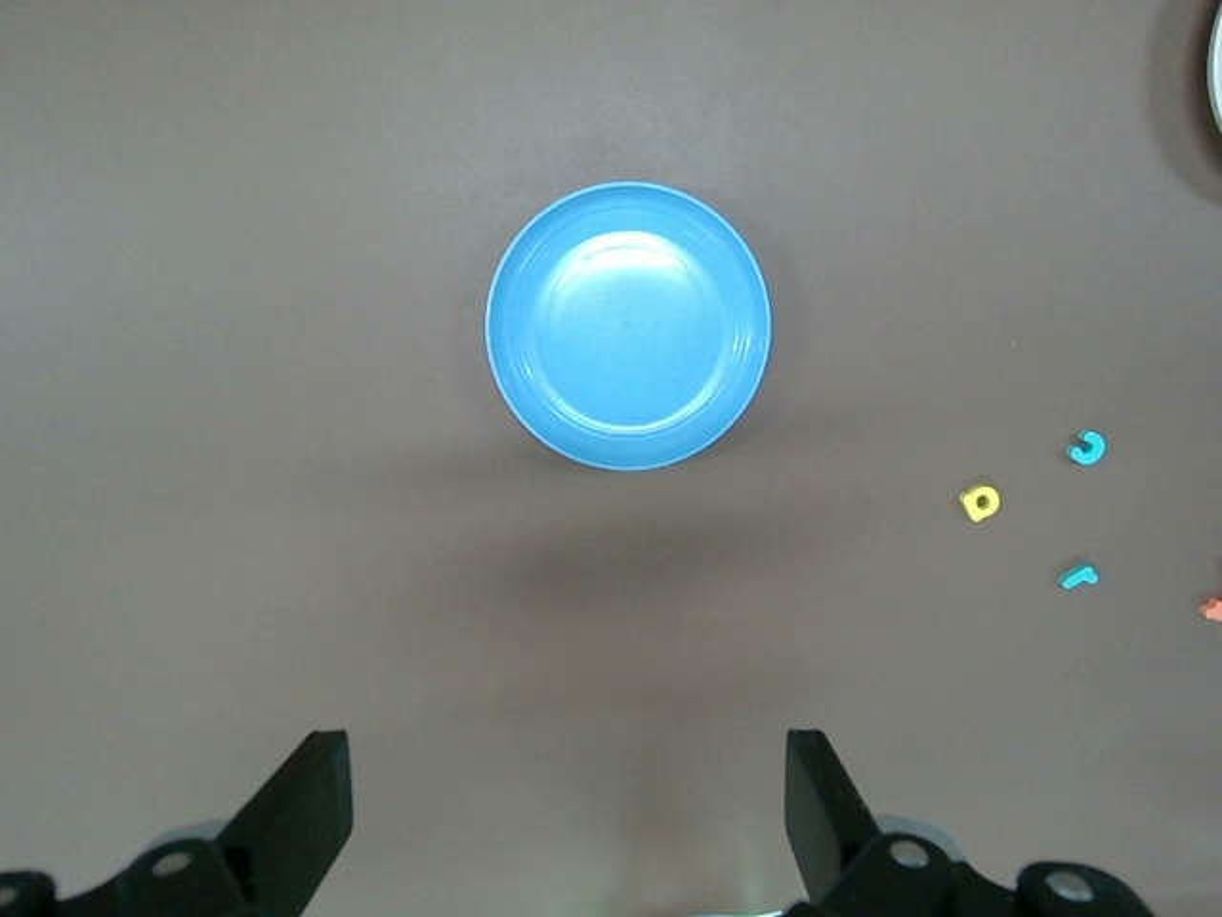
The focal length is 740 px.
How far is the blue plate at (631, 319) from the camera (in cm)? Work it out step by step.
Actual size ~ 19.8 cm
Edges: (628, 182), (628, 469)
Size in pixels = 469 - 182 = 287 px
Distance from the camera = focal length * actual size / size in pixels = 740 * 19.8 / 287 = 51.1 cm
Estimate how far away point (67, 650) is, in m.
0.597
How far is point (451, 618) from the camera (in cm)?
59.0
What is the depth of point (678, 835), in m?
0.641
